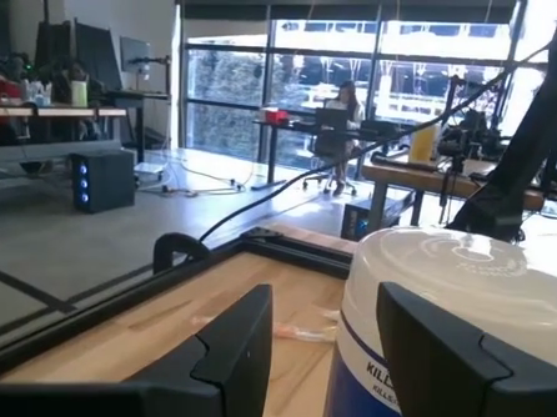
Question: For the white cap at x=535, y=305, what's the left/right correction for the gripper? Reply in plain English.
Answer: The lateral shift required before the jaws line up with the white cap is 76 mm to the right.

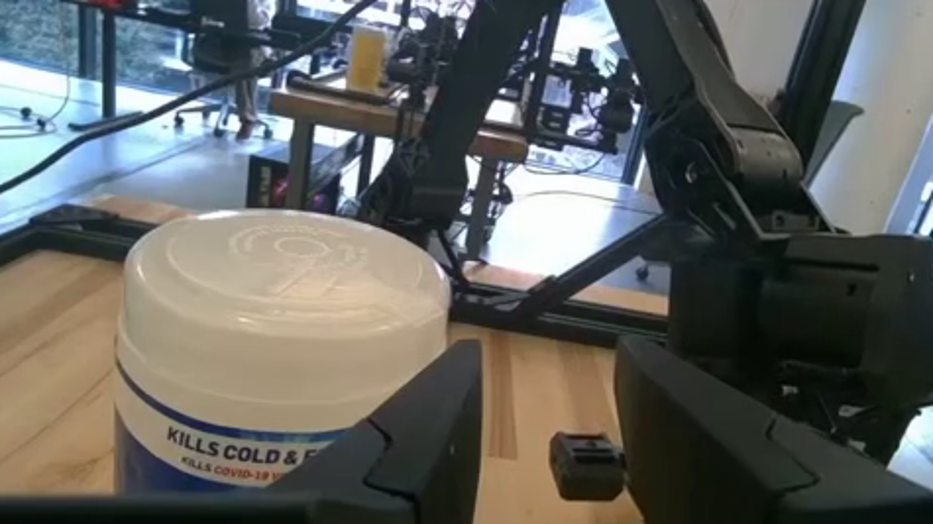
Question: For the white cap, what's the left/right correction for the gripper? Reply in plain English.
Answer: The lateral shift required before the jaws line up with the white cap is 70 mm to the left.

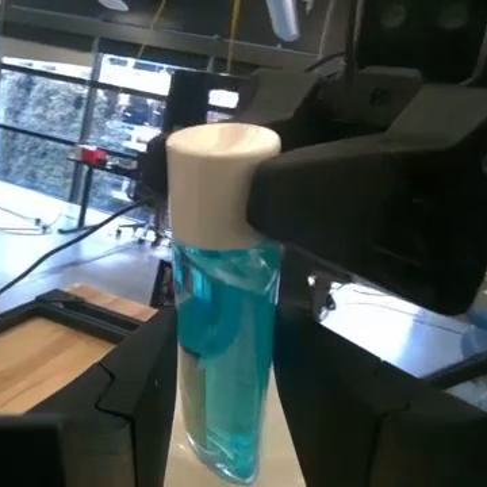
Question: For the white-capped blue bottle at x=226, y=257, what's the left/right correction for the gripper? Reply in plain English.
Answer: The lateral shift required before the jaws line up with the white-capped blue bottle is 2 mm to the left.

